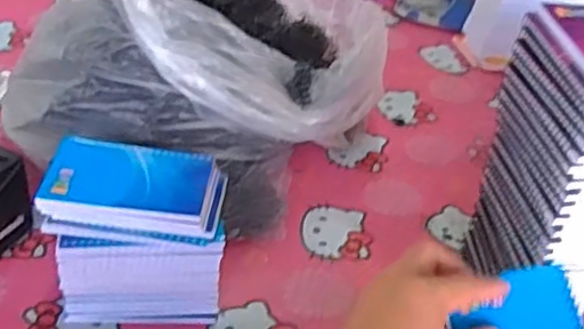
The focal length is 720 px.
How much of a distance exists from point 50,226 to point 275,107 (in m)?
0.249

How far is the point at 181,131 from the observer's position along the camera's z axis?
0.698m

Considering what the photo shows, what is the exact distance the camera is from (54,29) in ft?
2.355

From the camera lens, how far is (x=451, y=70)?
1089mm

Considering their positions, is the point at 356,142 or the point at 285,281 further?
the point at 356,142

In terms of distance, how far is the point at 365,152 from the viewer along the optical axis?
2.911ft

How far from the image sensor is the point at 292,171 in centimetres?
84.8

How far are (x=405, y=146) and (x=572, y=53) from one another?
0.395 m

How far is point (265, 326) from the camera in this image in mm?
659

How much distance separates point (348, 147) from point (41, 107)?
1.184 ft

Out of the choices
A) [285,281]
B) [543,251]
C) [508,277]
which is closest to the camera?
[508,277]

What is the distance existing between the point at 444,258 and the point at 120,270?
285mm

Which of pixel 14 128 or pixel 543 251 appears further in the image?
pixel 14 128

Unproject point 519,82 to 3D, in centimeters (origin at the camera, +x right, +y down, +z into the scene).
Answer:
(18.8, -6.7, 59.9)

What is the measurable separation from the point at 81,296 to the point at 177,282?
0.083 meters

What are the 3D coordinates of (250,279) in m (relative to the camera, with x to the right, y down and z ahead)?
(-0.041, 0.112, 0.700)

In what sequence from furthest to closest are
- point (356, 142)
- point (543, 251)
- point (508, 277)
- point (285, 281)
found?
1. point (356, 142)
2. point (285, 281)
3. point (543, 251)
4. point (508, 277)

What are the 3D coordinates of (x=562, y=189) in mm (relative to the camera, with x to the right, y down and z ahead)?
(202, 19, 539)

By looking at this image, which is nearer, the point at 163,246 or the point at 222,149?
the point at 163,246

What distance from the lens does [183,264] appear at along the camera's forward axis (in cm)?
61.0

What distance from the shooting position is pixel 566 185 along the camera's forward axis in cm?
53.6

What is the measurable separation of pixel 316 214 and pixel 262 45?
0.630ft

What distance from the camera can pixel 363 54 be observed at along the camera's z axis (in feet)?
2.643
